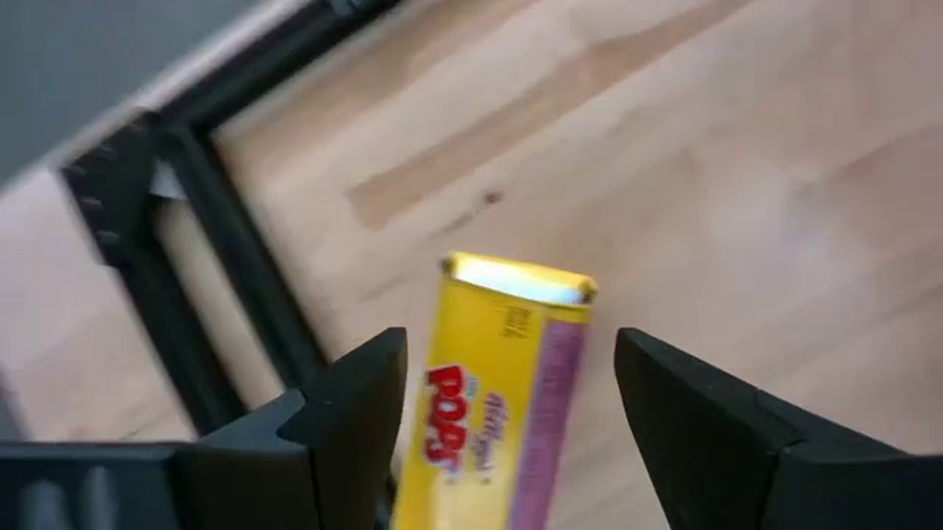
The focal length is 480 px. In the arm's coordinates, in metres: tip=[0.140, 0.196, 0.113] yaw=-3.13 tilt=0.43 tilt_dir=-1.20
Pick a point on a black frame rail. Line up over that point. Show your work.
Black frame rail: pixel (242, 280)
Where the gripper would land: (519, 351)
Error right in the image: about -0.148 m
Error up in the image: about 0.022 m
Image right, in the arm's axes = (cos(yaw), sin(yaw)) = (cos(-3.13), sin(-3.13)) = (-1.000, -0.012)
Image up, in the arm's axes = (-sin(yaw), cos(yaw)) = (0.012, -1.000)
Move = error right * image right + error up * image up = -0.148 * (-1.000, -0.012) + 0.022 * (0.012, -1.000) = (0.148, -0.020) m
Target = tip + move = (0.140, 0.196) + (0.148, -0.020) = (0.288, 0.176) m
Distance to move = sqrt(0.148^2 + (-0.020)^2) = 0.149 m
Lined up already (within 0.02 m)? 0.149 >= 0.02, so no
